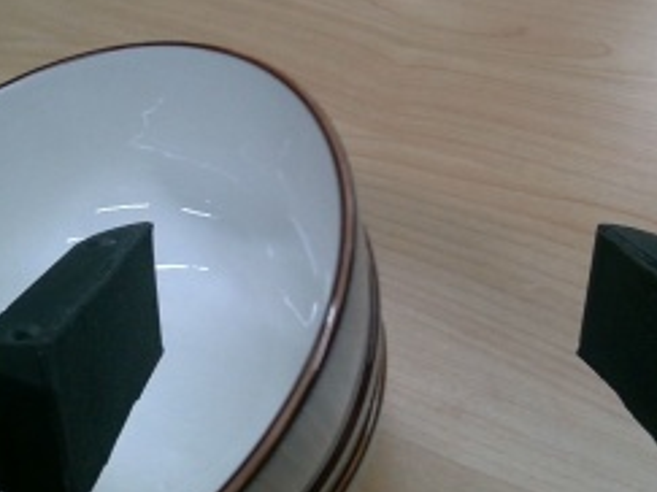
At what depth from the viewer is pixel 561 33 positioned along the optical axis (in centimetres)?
29.2

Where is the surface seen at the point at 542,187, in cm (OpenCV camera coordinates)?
(8.8, -2.4, 24.3)

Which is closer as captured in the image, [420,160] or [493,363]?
[493,363]

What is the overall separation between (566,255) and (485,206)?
0.120 feet

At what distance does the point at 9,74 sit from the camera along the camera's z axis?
1.072 feet

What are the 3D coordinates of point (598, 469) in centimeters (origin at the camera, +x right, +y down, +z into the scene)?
(8.3, 6.8, 18.3)

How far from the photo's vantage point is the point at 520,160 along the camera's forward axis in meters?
0.252

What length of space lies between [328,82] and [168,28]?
0.110 metres

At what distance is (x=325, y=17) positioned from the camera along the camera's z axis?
0.323 m

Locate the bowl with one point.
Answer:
[220, 282]

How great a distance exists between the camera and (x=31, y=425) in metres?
0.067

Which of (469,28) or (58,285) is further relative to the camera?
(469,28)

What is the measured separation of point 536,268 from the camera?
0.222m

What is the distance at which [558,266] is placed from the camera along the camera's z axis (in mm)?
222

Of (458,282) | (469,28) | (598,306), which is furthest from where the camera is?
(469,28)

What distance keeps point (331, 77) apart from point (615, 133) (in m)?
0.135

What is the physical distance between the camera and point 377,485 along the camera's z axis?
188 millimetres

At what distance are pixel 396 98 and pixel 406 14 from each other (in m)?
0.066
